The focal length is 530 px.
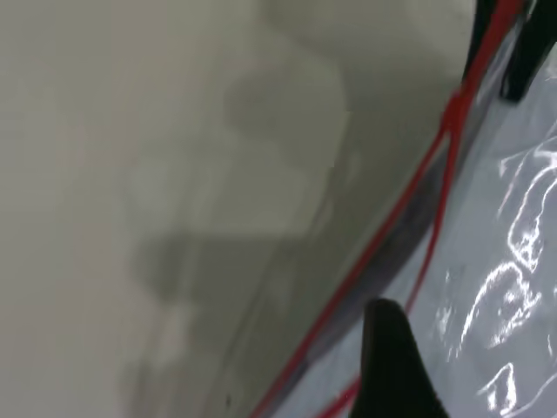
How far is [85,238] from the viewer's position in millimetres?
260

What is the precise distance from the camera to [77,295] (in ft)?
0.84

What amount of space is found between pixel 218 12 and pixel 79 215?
4.98 inches

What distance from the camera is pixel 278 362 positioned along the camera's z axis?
263 mm

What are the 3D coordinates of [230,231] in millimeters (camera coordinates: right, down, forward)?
(-27, 8, 269)

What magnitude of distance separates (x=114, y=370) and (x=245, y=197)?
10.5 centimetres

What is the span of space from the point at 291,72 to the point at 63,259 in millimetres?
148

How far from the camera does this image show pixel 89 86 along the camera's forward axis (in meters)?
0.27

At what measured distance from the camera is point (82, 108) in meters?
0.27

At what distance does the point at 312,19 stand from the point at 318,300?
0.15 metres

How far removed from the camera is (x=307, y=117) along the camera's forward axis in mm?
281

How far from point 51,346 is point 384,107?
205mm

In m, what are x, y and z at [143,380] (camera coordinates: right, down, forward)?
(-0.068, 0.080, 0.258)

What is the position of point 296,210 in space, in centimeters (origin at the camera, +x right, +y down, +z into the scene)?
(0.6, -0.3, 27.4)

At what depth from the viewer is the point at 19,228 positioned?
0.844ft

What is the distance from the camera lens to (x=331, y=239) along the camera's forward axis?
0.894ft

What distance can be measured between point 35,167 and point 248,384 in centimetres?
14.8

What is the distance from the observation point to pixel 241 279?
26.7cm
